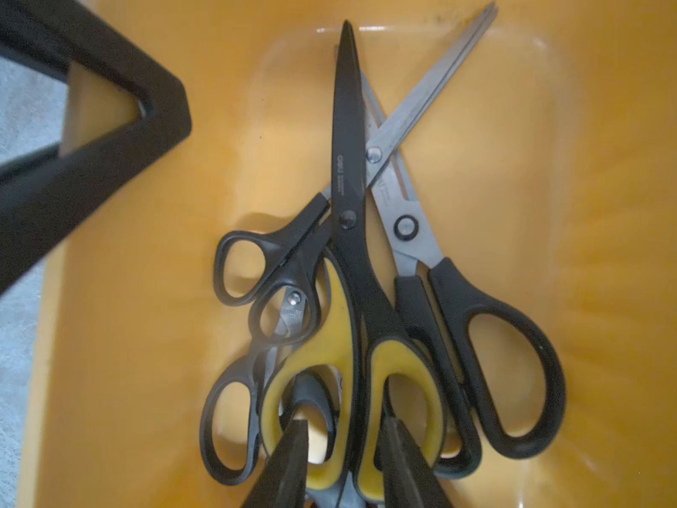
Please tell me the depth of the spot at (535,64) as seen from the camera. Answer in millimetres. Approximately 124 mm.
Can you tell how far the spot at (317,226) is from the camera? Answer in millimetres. Approximately 119 mm.
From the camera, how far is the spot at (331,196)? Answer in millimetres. Approximately 121 mm.
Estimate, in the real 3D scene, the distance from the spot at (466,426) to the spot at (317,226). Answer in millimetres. Approximately 91 mm.
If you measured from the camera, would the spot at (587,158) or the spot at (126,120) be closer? The spot at (126,120).
